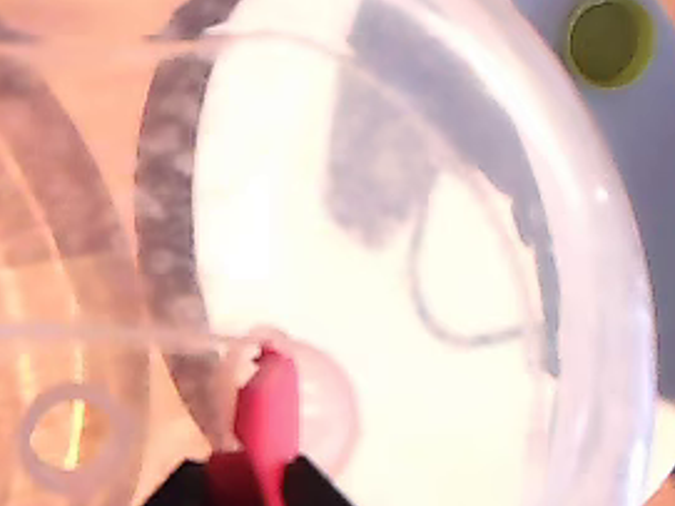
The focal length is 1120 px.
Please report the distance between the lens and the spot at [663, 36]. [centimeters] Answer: 39.8 cm
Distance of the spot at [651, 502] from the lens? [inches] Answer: 15.4 in
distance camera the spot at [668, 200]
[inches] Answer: 15.5 in
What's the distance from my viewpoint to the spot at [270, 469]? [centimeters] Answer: 12.2 cm
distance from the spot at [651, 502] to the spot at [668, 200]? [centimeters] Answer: 10.1 cm
